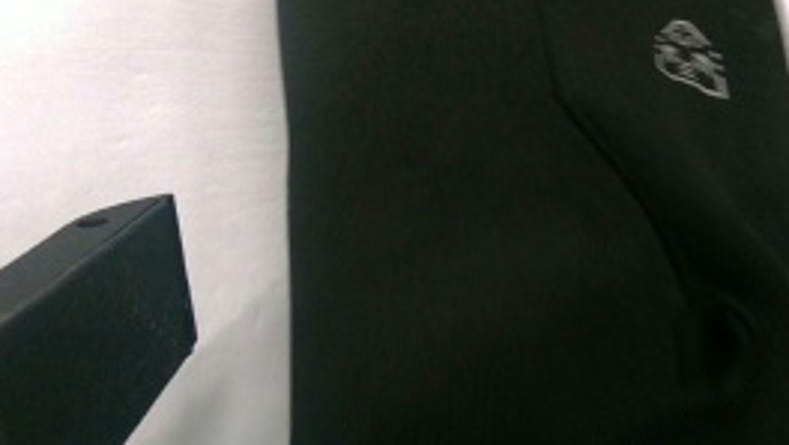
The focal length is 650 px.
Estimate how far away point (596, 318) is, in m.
0.11
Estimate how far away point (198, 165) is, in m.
0.13
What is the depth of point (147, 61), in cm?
13.3
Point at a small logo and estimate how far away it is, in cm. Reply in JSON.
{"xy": [691, 58], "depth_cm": 14.5}
